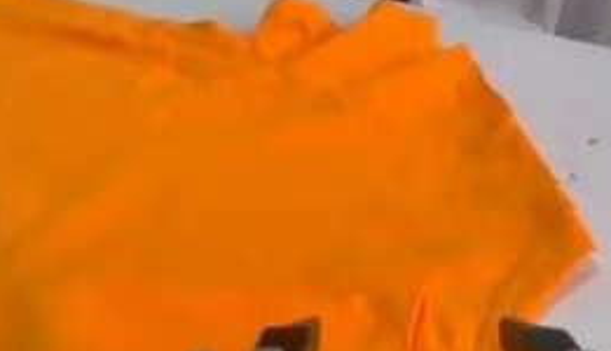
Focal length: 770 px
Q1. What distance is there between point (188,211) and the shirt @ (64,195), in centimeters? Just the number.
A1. 5.5

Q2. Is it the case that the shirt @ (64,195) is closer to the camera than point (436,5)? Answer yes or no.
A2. yes

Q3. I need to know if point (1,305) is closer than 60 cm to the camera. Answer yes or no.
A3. yes

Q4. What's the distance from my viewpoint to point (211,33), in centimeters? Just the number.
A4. 48.7

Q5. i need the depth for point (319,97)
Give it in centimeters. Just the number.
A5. 44.9

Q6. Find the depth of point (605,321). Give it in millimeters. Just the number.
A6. 309

